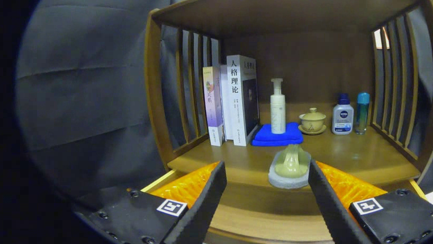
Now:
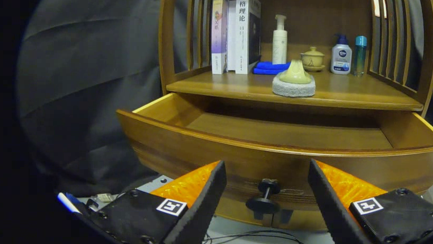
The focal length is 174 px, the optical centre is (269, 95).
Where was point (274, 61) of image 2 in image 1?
[273, 128]
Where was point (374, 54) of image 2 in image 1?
[377, 105]
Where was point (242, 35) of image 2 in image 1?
[236, 108]
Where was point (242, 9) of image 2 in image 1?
[234, 79]
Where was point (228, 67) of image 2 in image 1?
[227, 137]
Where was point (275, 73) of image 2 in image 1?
[274, 148]
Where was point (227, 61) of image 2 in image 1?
[225, 131]
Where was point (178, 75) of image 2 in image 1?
[177, 151]
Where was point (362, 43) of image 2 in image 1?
[364, 100]
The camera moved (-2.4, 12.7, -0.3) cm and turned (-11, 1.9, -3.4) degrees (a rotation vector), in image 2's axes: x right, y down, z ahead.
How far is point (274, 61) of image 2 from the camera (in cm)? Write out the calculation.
Same point in image 1: (273, 128)
Lens distortion: too large to triangulate
Depth ≈ 51.7 cm
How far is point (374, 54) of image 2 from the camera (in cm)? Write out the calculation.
Same point in image 1: (377, 105)
Lens distortion: too large to triangulate
Depth ≈ 50.8 cm
